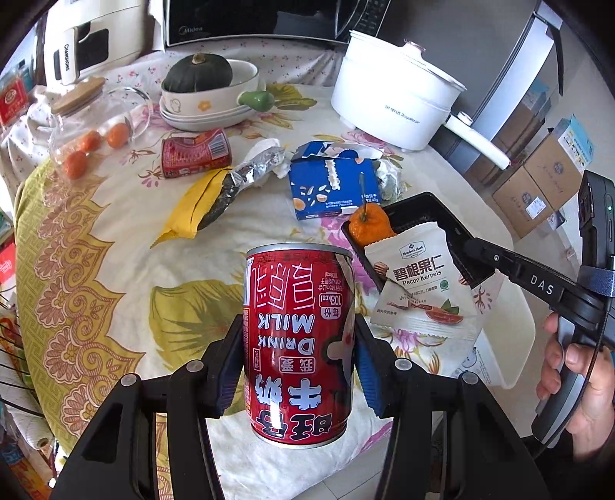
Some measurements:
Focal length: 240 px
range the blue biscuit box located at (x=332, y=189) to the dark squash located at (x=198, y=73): 24.1 centimeters.
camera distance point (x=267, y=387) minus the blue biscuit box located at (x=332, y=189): -15.1 centimeters.
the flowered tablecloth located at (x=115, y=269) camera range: 17.7 centimeters.
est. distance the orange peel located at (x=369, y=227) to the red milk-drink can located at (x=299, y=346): 14.6 centimeters.
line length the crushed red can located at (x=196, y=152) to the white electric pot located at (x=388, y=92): 29.1 centimeters.
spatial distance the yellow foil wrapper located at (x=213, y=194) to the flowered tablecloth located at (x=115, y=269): 12.5 centimeters.
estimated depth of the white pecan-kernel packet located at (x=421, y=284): 15.9 centimeters.
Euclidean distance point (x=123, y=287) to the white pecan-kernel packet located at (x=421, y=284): 25.4 centimeters.
